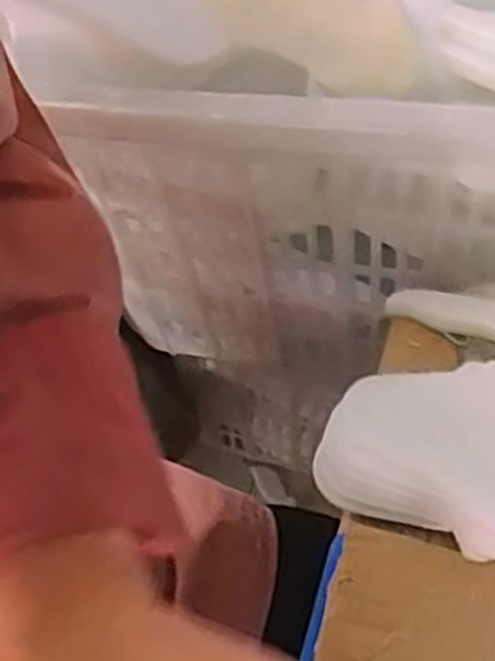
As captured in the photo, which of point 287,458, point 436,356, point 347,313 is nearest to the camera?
point 436,356

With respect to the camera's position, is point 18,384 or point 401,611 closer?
point 18,384

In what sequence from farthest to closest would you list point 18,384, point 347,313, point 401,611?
point 347,313 → point 401,611 → point 18,384

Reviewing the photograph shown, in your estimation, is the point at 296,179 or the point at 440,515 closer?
the point at 440,515

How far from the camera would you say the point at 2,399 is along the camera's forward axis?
30.7cm

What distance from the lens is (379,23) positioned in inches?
18.65

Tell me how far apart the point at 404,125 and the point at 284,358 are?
1.169 ft

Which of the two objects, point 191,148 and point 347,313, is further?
point 347,313

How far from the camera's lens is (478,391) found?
0.477 m

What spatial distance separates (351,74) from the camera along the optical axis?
18.99 inches

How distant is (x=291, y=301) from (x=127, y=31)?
27.5 cm

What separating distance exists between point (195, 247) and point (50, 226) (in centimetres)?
27.8

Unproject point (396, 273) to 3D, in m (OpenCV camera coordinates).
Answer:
(0.111, -0.044, 0.626)

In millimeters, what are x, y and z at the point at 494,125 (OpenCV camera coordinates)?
(132, -110, 441)

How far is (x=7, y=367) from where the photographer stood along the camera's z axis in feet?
1.032

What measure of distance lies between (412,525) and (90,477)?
0.713 feet

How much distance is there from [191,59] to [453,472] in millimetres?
279

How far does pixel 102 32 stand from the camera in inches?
19.46

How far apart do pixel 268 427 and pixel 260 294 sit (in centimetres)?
35.0

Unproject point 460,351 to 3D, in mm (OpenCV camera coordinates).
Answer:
(132, 12, 524)

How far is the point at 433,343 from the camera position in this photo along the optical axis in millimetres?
530

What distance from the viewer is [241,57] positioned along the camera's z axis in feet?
1.600

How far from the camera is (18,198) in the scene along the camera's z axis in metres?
0.356
